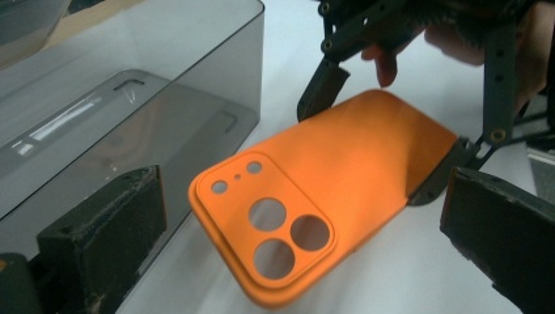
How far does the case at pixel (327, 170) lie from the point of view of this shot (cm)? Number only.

15.1

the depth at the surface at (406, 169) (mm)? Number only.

154

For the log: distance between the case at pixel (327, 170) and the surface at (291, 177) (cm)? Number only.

2.0

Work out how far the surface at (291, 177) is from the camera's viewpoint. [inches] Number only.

5.8

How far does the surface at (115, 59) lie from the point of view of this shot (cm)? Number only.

29.7

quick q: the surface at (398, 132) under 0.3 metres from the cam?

Yes.

